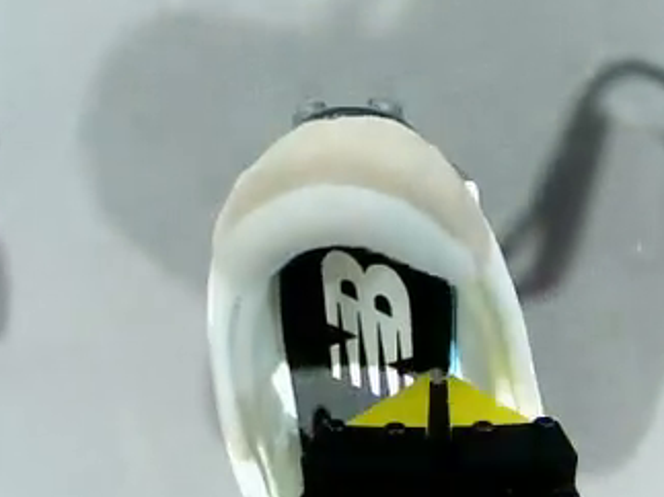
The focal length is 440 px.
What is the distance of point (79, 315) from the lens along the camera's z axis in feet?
0.640

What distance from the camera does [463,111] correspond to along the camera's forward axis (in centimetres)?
17.0

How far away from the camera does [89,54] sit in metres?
0.181

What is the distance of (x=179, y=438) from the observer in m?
0.198

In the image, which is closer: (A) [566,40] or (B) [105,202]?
(A) [566,40]

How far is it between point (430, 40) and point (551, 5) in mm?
64

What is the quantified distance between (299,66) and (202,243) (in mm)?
85

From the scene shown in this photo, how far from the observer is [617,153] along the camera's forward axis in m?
0.166

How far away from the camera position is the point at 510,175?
17.1cm

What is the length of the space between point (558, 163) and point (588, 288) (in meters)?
0.060

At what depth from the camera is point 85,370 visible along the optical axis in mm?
198

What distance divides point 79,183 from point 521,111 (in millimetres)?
210

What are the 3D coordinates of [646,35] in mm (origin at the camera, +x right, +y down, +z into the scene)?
(152, -108, 157)

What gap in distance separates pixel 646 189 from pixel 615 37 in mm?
78

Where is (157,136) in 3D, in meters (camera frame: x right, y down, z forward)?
(-0.081, -0.048, 0.182)

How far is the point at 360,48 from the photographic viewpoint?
171 mm

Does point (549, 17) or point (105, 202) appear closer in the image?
point (549, 17)

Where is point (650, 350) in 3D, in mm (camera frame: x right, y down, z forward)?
(157, 56, 174)

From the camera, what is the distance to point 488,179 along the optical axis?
172 mm

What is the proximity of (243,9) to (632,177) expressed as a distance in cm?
19.7

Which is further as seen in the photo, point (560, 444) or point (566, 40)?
point (566, 40)
